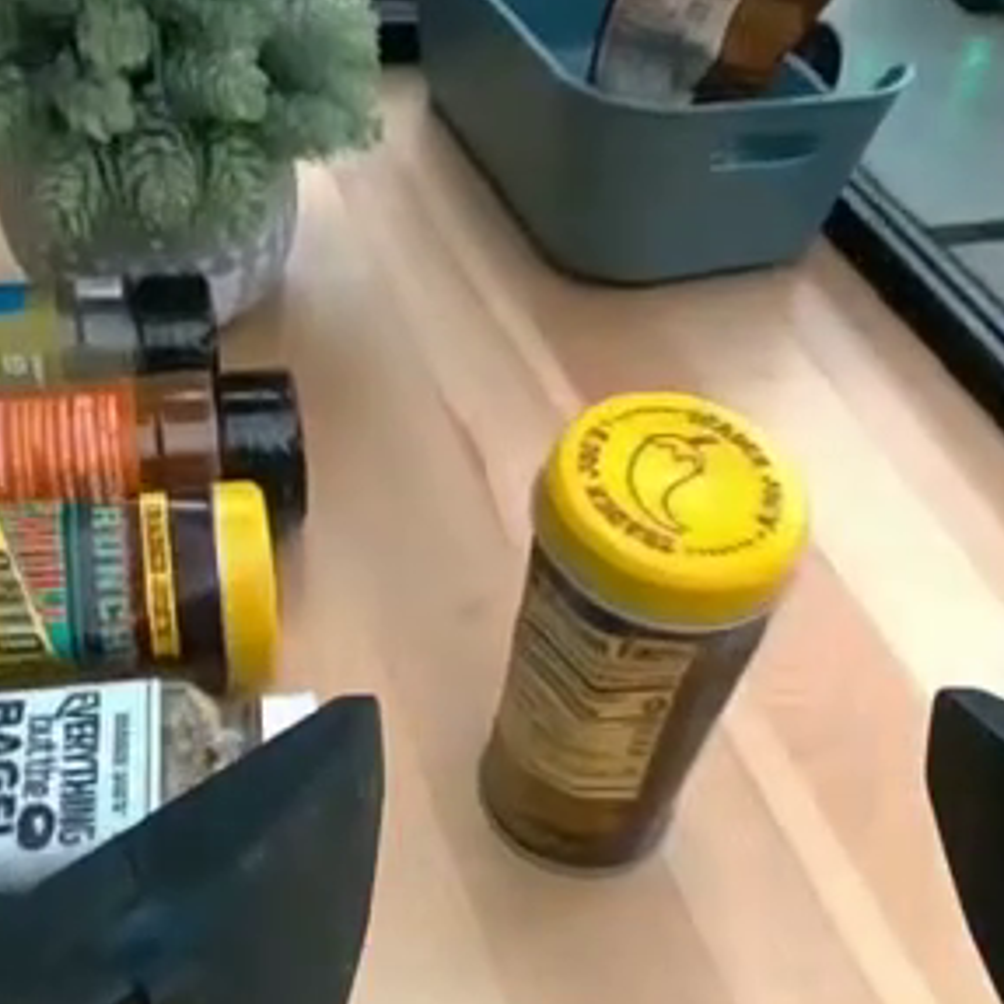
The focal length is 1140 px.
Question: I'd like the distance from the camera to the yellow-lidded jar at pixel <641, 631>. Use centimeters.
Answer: 20.5 cm.

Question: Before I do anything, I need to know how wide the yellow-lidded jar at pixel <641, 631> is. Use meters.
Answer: 0.047 m

